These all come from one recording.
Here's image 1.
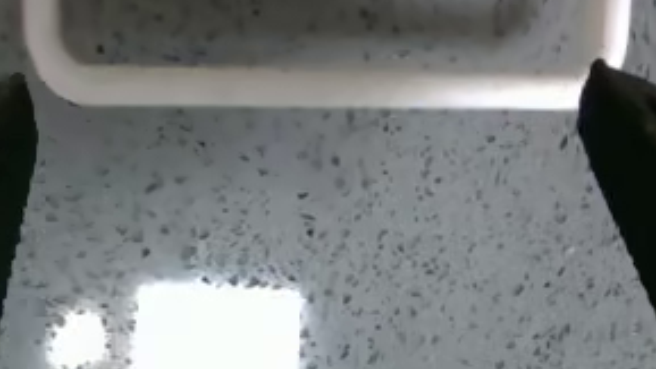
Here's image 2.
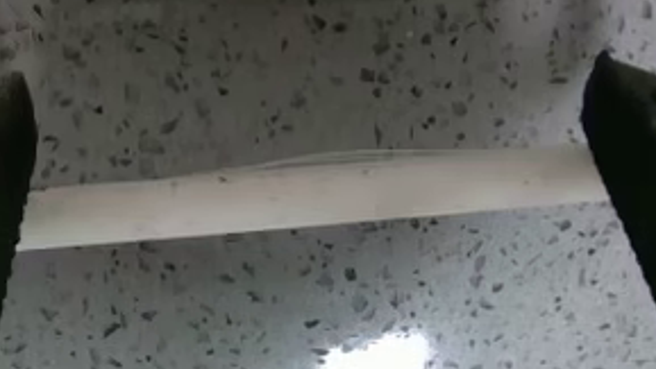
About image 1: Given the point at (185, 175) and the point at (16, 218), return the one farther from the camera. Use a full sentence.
From the camera's viewpoint, the farther of the point at (185, 175) and the point at (16, 218) is the point at (185, 175).

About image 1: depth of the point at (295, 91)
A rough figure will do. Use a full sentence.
Relative to the camera, the point at (295, 91) sits at a depth of 174 mm.

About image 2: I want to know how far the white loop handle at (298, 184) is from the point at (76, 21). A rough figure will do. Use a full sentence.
Taking depth into account, the white loop handle at (298, 184) and the point at (76, 21) are 71 mm apart.

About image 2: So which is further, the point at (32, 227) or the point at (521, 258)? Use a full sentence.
For the point at (32, 227) versus the point at (521, 258), the deeper object is the point at (521, 258).

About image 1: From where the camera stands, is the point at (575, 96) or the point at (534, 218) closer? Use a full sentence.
Out of the point at (575, 96) and the point at (534, 218), closest to the camera is the point at (575, 96).

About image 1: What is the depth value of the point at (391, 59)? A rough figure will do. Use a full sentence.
Relative to the camera, the point at (391, 59) sits at a depth of 224 mm.

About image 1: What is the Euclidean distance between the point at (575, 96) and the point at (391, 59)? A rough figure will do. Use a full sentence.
Measured point to point, the point at (575, 96) and the point at (391, 59) are 57 mm apart.

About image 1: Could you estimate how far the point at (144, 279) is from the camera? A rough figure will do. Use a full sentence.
The estimated depth of the point at (144, 279) from the camera is 218 mm.

